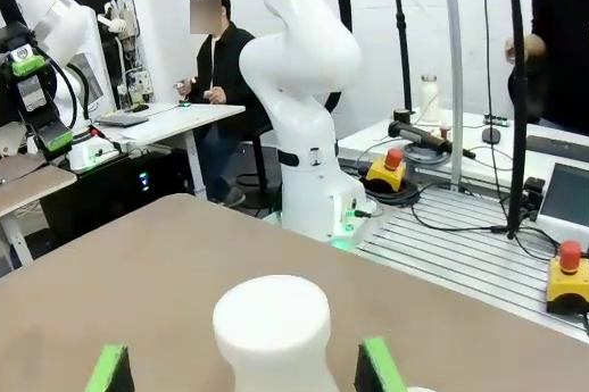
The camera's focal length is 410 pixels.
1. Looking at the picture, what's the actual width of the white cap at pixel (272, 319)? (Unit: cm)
About 4.9cm
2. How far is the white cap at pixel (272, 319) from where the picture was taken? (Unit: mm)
About 172mm
